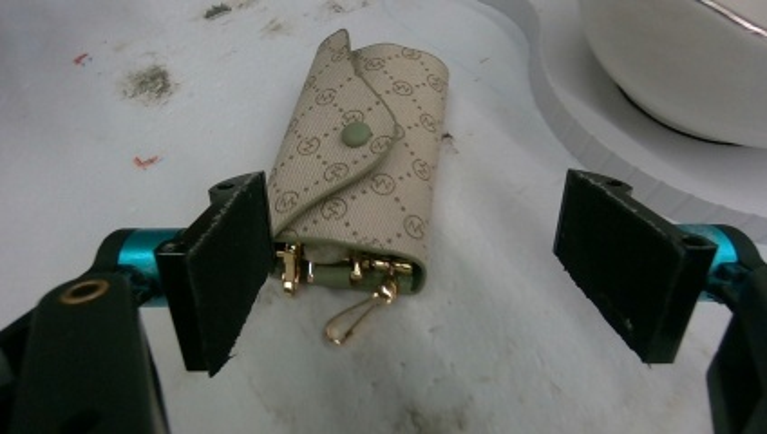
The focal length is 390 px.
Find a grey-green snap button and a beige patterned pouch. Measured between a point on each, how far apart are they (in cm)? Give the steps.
Grey-green snap button: at (355, 134), depth ≈ 13.4 cm
Beige patterned pouch: at (350, 187), depth ≈ 13.0 cm
Gap across the image ≈ 1.8 cm
Depth gap = 13.4 − 13.0 = 0.4 cm
Straight-line distance = √(gap across the image² + depth gap²) = √(1.8² + 0.4²) = 1.8 cm
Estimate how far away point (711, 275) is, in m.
0.075
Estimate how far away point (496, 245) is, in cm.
14.7
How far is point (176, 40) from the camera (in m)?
0.225
